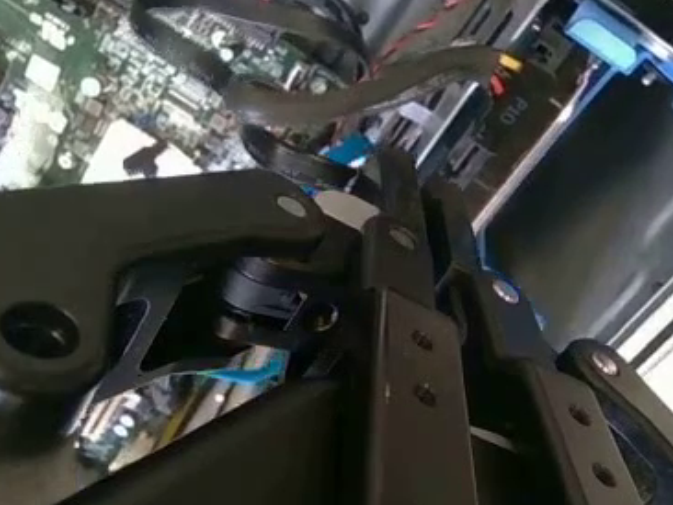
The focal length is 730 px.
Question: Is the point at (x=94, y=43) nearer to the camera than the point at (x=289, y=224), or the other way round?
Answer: The point at (x=289, y=224).

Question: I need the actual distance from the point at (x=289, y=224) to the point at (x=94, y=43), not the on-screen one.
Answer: 25 cm.

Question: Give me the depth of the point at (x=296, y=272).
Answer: 11 cm.

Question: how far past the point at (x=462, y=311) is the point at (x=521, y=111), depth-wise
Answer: 5 cm.

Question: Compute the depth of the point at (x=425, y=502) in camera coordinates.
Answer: 7 cm.

